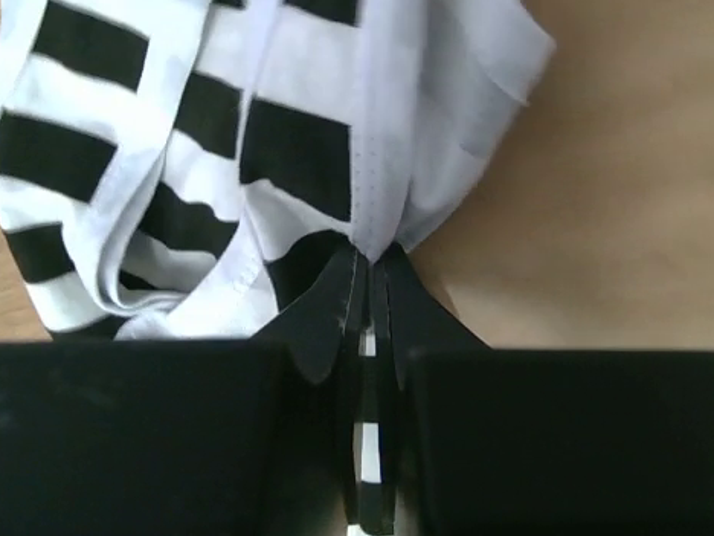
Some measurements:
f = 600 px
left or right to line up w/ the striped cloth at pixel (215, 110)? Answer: Left
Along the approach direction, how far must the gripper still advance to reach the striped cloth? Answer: About 28 millimeters
